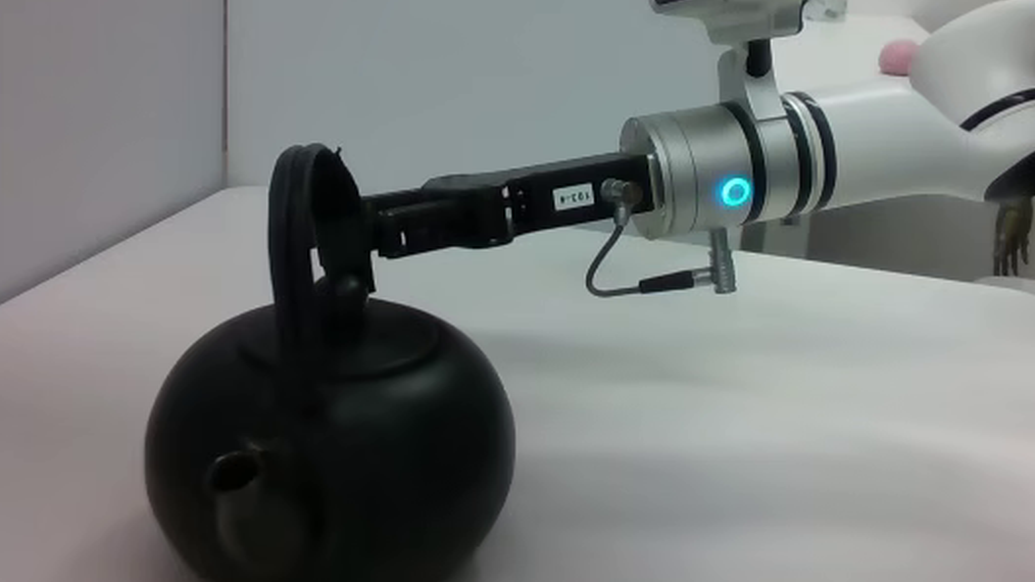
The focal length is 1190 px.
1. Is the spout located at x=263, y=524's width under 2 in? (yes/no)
yes
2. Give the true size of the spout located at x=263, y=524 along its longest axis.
About 4.3 cm, I think.
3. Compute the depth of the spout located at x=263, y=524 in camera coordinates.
Maybe 37.7 cm.
